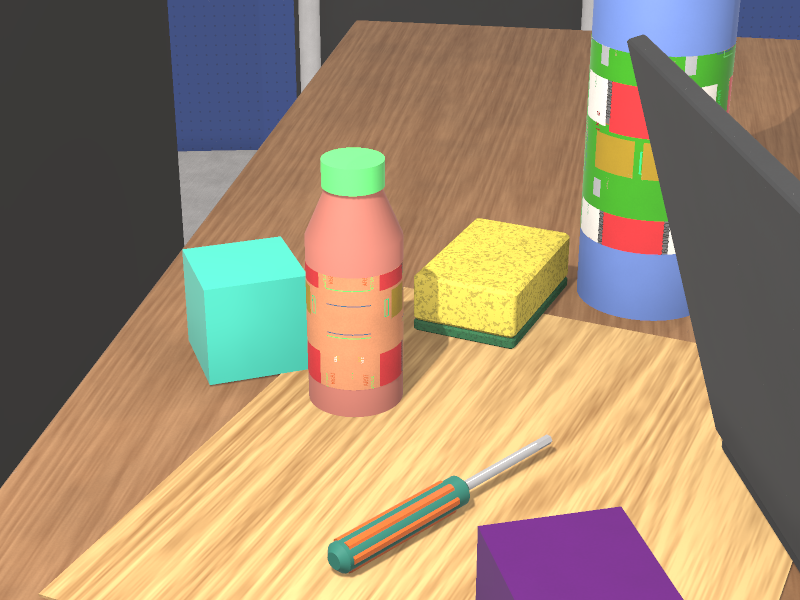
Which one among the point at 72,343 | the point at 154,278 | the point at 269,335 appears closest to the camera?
the point at 269,335

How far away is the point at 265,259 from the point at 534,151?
0.36 metres

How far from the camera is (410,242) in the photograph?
2.948ft

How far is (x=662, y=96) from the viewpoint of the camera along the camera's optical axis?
556mm

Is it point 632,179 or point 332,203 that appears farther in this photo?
point 632,179

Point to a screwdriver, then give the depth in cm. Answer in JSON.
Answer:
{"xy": [414, 515], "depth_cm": 60.5}

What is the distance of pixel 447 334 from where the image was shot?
779 millimetres

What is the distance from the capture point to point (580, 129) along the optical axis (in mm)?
1094

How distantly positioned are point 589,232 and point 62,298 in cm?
56.2

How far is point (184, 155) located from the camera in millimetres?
3720

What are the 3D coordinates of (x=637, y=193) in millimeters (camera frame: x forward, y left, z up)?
(770, -127, 57)

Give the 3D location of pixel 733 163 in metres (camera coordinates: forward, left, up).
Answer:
(0.480, -0.111, 0.045)

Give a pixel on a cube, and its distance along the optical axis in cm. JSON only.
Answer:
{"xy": [246, 309], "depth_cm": 72.0}

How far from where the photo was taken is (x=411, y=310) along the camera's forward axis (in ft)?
2.65

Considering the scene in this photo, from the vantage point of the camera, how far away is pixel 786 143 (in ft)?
3.50

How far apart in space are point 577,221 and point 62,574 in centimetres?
45.4

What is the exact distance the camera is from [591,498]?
638 millimetres

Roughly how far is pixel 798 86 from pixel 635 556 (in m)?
0.77

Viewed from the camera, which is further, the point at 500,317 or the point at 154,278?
the point at 154,278
